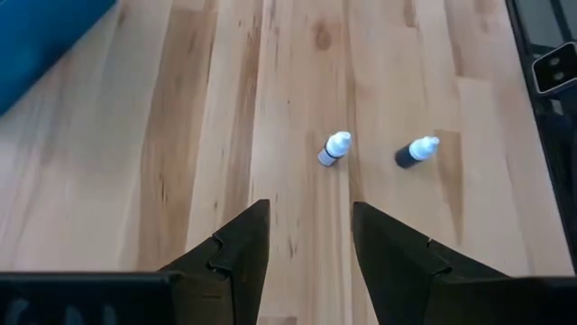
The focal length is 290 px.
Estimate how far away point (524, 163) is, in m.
0.318
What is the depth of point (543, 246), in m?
0.290
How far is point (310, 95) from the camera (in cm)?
29.0
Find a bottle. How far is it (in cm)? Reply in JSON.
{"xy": [337, 144], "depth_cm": 23.3}
